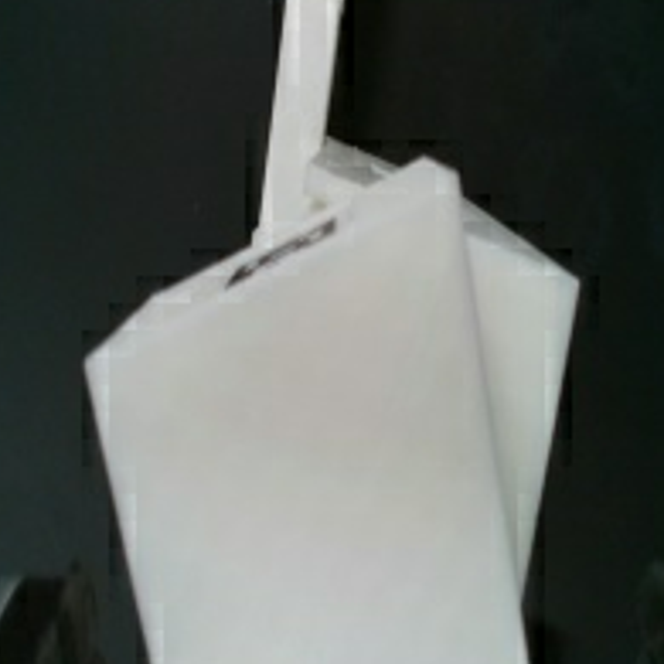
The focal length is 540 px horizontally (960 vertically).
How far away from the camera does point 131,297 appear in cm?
24.9

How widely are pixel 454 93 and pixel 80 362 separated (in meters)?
0.185

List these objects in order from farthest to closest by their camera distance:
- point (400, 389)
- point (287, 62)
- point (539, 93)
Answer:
point (539, 93) > point (287, 62) > point (400, 389)

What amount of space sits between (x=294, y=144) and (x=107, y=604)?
163 mm

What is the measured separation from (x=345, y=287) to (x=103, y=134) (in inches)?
7.82

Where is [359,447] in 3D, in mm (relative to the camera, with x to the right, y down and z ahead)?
(4, 10, 80)

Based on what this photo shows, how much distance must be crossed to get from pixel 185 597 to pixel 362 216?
0.141 feet

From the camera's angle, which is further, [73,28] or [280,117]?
[73,28]

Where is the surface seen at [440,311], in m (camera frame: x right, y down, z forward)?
(0.016, -0.002, 0.077)

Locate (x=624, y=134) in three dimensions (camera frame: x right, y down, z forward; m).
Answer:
(0.128, -0.049, 0.235)

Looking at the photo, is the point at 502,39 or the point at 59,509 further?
the point at 59,509

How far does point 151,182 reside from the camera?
0.795 feet

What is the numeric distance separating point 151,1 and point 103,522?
140mm

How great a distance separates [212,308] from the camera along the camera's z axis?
78mm

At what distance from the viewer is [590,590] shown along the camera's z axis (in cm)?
26.2

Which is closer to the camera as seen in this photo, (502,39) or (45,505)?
(502,39)

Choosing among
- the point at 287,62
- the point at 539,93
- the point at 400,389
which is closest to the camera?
the point at 400,389

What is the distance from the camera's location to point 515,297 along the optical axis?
10.8 centimetres

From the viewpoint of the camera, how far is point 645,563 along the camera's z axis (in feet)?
0.850

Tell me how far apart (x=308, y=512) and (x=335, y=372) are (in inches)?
0.51

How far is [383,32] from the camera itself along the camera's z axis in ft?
0.762

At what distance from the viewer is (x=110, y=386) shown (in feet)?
0.263

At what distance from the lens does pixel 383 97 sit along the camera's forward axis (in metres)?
0.236
